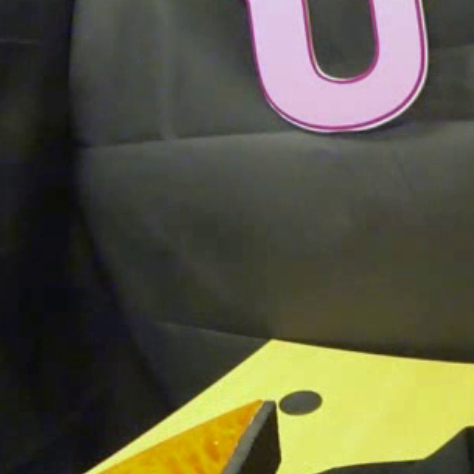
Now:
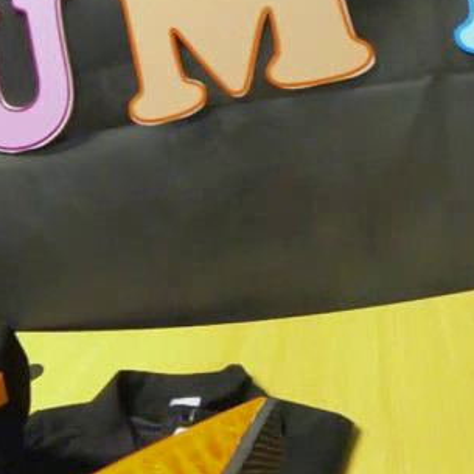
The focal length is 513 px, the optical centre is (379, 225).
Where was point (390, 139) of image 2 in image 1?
out of view
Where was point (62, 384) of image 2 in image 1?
[357, 422]
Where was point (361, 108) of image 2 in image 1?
out of view
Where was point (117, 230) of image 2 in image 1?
[466, 244]
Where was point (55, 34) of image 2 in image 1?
out of view
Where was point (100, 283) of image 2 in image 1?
[422, 302]
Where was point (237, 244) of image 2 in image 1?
out of view
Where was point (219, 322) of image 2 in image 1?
out of view
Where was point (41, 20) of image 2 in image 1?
out of view
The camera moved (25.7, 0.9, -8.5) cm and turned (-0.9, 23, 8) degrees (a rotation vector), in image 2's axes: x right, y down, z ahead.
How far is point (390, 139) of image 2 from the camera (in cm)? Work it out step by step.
In image 1: out of view, so can't triangulate
Estimated depth ≈ 68.6 cm
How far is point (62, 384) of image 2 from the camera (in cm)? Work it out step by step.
In image 1: (357, 422)
Lens distortion: too large to triangulate
Estimated depth ≈ 60.1 cm
